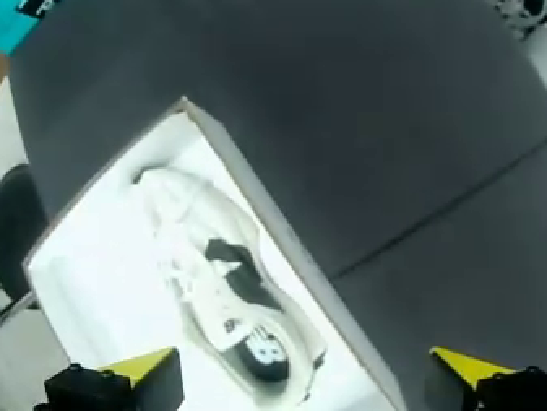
Input: Can you tell how much farther the camera is from the point at (129, 150) than from the point at (379, 385) in cm?
Output: Close to 6 centimetres.
Input: What's the camera depth reading for the point at (335, 114) in cm?
Output: About 37 centimetres.
Input: From where the camera sits, does the point at (96, 389) lie nearer than the point at (120, 322)? True or false?
Output: True.
Input: Estimate how far from the lens the point at (31, 200) is. In cm, please.
Output: The camera is 71 centimetres from the point at (31, 200).
